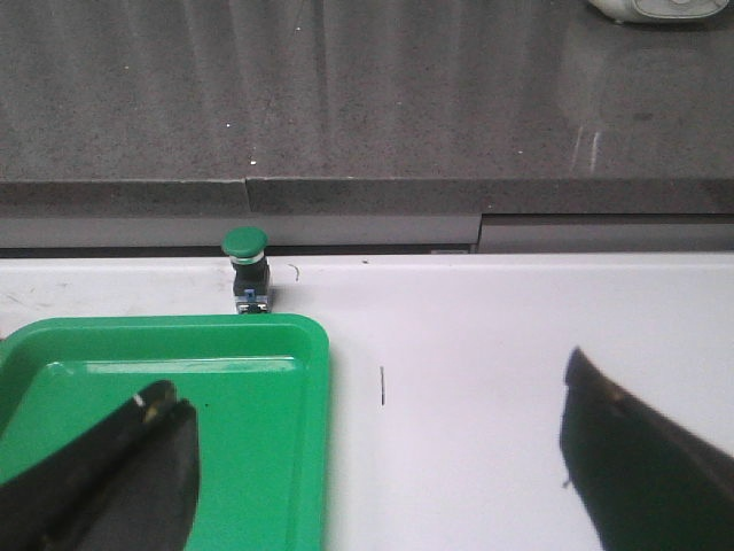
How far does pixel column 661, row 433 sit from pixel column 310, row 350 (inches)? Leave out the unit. 14.8
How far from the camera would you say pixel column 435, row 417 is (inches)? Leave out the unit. 16.9
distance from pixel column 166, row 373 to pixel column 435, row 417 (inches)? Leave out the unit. 8.6
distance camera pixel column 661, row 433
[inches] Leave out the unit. 3.4
